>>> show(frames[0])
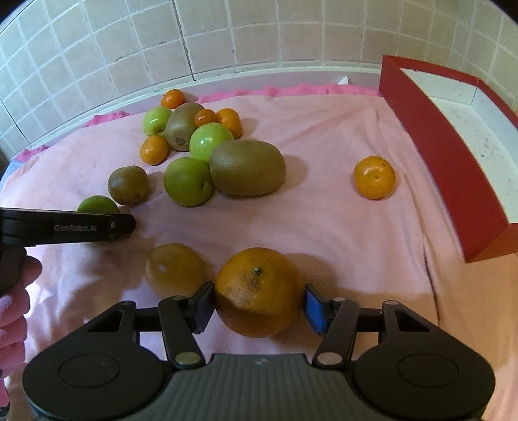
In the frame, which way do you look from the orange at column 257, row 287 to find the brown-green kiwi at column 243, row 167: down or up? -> up
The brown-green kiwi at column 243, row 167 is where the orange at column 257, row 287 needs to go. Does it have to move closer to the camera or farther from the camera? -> farther
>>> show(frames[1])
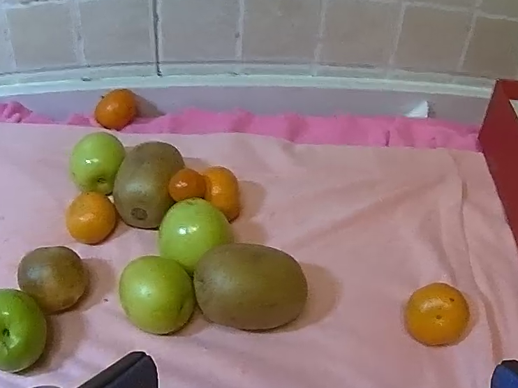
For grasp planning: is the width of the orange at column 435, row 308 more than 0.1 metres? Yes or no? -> no
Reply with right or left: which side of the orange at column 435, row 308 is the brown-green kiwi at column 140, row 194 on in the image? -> left
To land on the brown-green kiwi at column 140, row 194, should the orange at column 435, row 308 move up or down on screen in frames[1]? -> up
